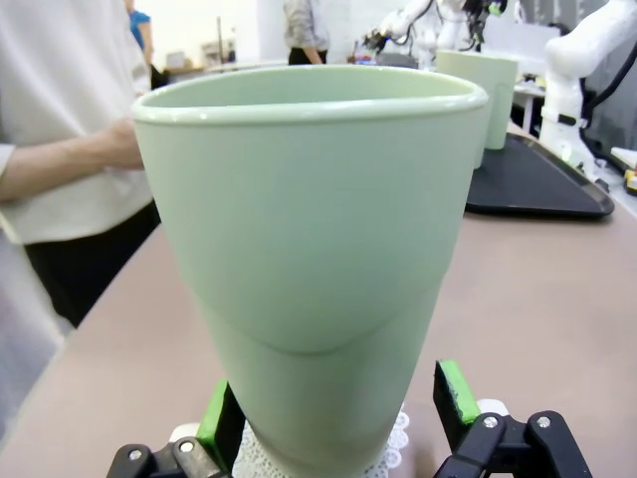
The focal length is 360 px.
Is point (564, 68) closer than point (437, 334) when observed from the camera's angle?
No

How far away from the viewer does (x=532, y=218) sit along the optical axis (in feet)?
1.154

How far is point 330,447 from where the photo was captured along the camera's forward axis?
0.102 m

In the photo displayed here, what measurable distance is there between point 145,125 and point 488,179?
0.468 m

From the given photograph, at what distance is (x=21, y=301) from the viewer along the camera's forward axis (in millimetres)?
1494

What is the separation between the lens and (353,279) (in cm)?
6.3

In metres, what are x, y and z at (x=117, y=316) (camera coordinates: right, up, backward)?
(-0.151, -0.054, -0.243)

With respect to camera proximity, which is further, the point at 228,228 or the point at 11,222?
the point at 11,222

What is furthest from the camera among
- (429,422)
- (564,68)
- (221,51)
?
(221,51)

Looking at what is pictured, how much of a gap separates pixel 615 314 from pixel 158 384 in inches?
13.32

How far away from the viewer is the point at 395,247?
0.203 feet

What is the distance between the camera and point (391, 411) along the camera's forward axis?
0.105 metres

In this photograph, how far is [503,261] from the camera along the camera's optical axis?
28.8 cm

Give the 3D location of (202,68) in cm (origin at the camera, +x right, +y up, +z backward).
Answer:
(-138.9, 213.5, -388.3)

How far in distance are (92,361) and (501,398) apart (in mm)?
259

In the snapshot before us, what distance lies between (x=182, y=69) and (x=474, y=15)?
13.121 ft

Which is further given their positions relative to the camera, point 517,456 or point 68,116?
point 68,116

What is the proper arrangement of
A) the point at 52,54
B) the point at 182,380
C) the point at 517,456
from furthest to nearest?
the point at 52,54 > the point at 182,380 > the point at 517,456

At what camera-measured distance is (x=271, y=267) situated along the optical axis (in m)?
0.060

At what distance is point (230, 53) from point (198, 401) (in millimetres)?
4453

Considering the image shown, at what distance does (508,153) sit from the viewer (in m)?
0.540

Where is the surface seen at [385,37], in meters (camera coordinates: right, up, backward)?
(0.443, 1.342, -2.056)

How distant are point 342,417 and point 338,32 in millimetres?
5377
